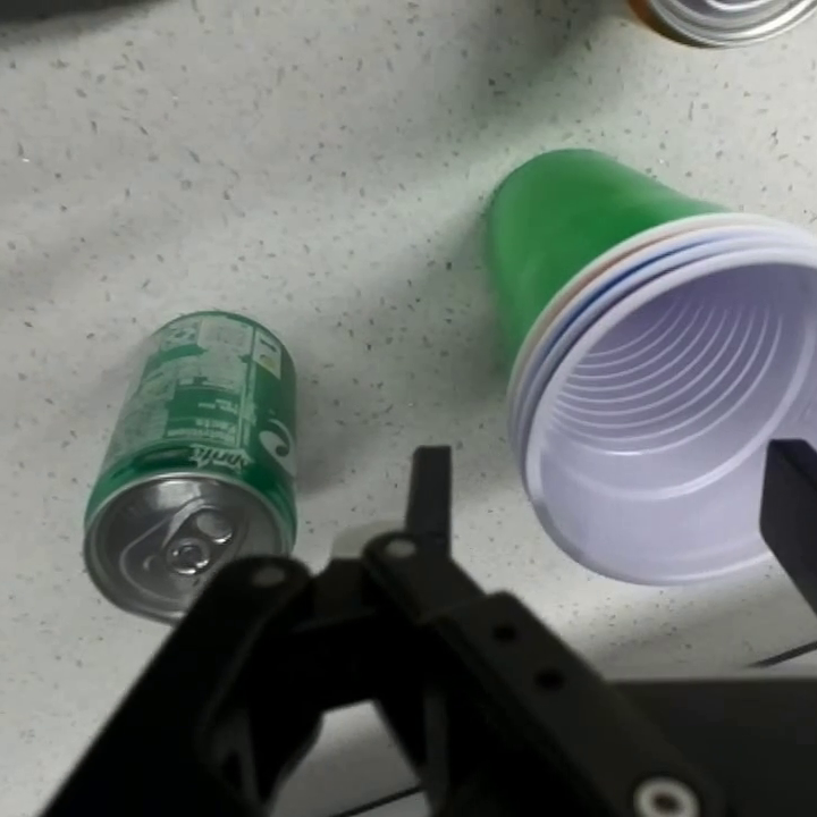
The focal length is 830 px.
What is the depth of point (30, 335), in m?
0.30
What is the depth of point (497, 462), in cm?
36.2
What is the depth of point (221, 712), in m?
0.09
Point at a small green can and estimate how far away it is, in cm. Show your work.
Position in the image: (192, 500)
Edge pixels: (112, 437), (295, 502)
Size in the image = √((295 − 112)² + (502 − 437)²) = 194 px
Actual size ≈ 5.7 cm
Depth = focal length × actual size ÷ size in the image = 830 × 5.7 ÷ 194 = 24.4 cm
